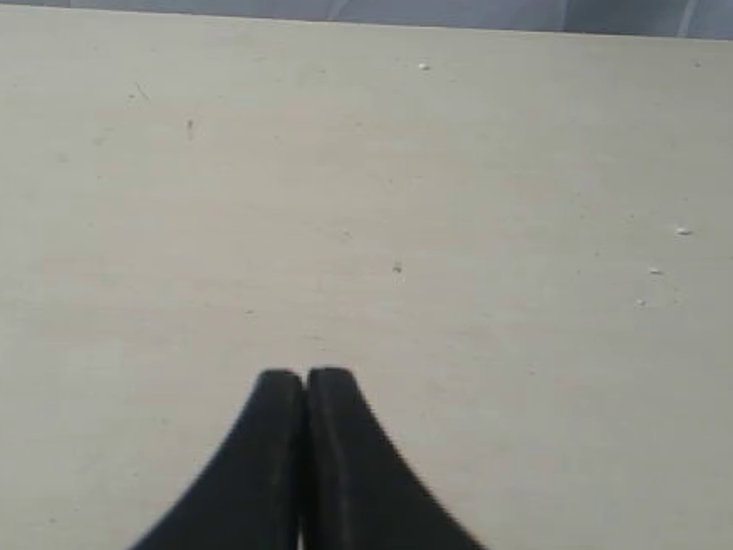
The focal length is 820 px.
- what is distance of the point at (249,376) to the camera
(Unit: centimetres)
- 36.1 cm.
- How far away from the viewer does the point at (57,213) sit in centimetres?
- 43.9 cm.
- Roughly how far is the point at (400,306) from the point at (203,213) in the actual scene in centimetres?
- 12.5 cm.
- Please compare the point at (109,104) and the point at (405,542) and say which is nearer to the camera.
- The point at (405,542).
- For this image, is the point at (493,477) less than 72 cm away from the camera?
- Yes.
- Along the viewing direction, how far away is the point at (203,213) in centimetres?
- 44.9 cm.
- is the point at (400,306) closer than 17 cm to the camera
- No.
- So how far is the point at (493,477) from the point at (57,213) in centimetres?
- 26.5 cm.
